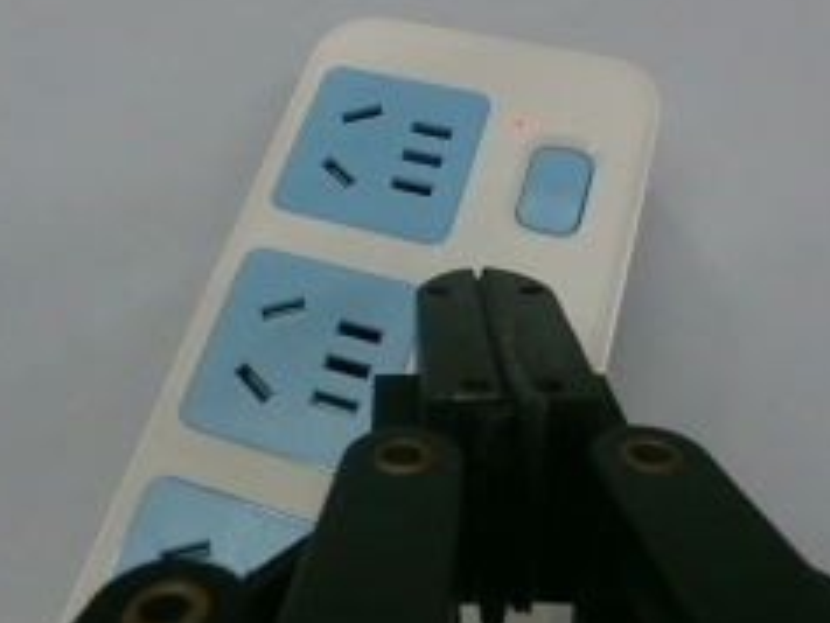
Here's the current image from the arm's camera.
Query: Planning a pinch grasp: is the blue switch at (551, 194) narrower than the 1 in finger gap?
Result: yes
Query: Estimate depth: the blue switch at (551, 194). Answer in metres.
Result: 0.136
